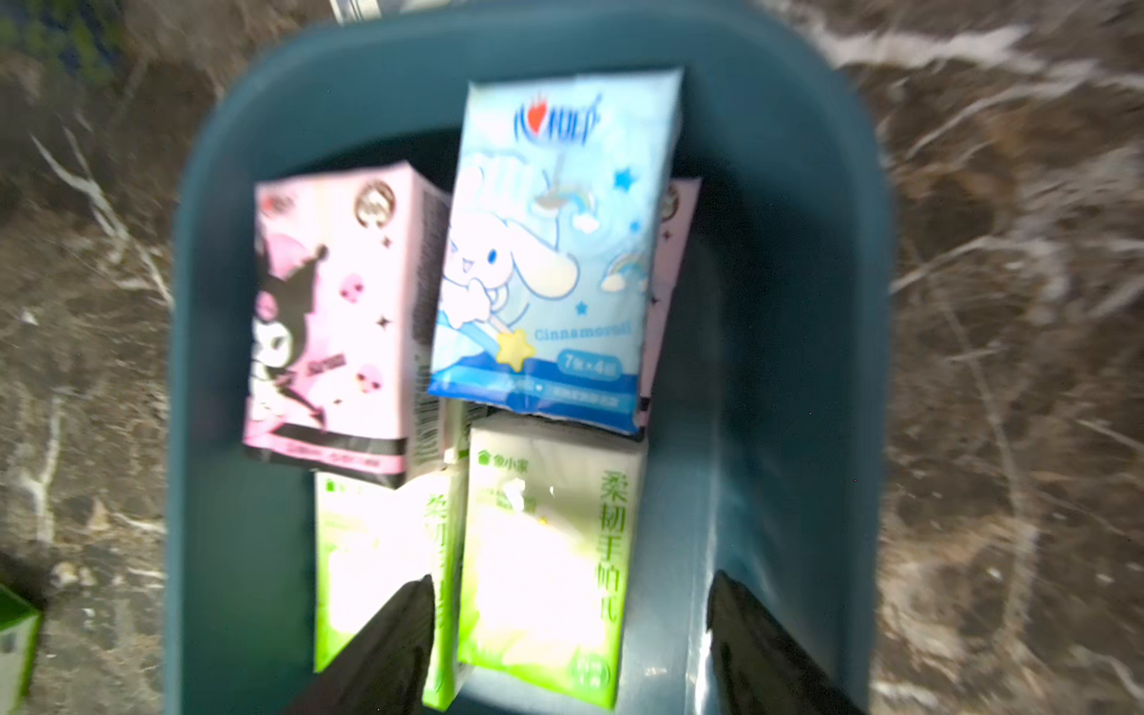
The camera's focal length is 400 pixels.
**Question:** How wide is the blue cartoon pack @ <566, 145> where the fingers would close on it (centimeters)? Tell me briefly.
**Answer:** 5 centimetres, roughly.

**Question:** What's the length of the vector from the green pocket tissue pack @ <554, 478> to the pink cartoon pack @ <343, 413> (centimeters)? Answer in a sentence.
**Answer:** They're about 6 centimetres apart.

**Question:** Between the blue cartoon pack @ <566, 145> and the green pocket tissue pack @ <554, 478>, which is further from where the shot was taken? Answer in a sentence.
**Answer:** The green pocket tissue pack, it's more distant.

